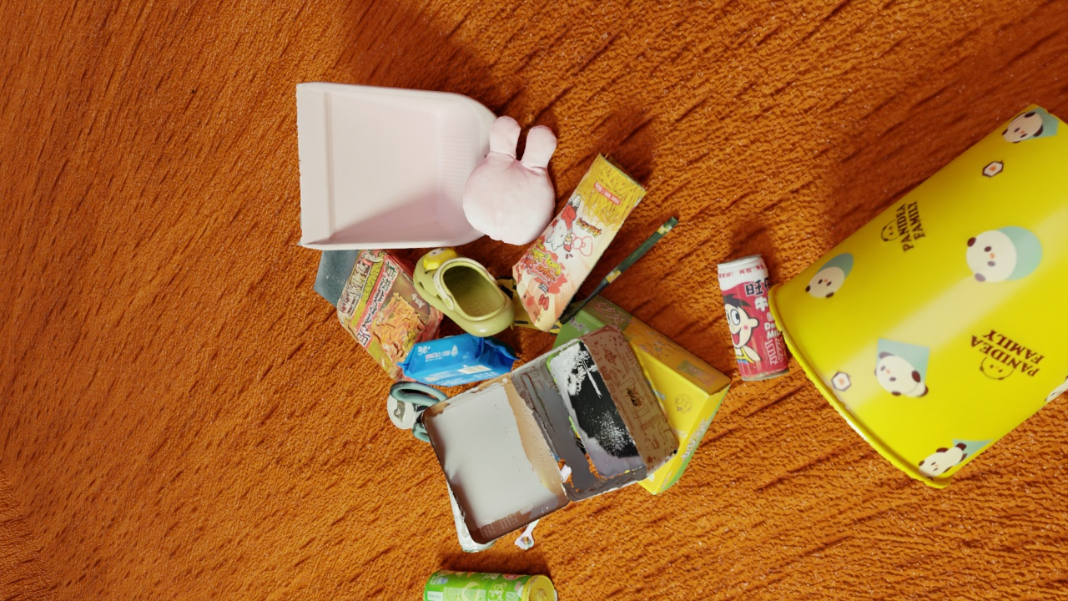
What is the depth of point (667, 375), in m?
0.92
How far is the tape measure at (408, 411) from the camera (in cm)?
121.9
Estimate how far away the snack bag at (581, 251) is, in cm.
93.0
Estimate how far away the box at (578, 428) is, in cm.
91.0
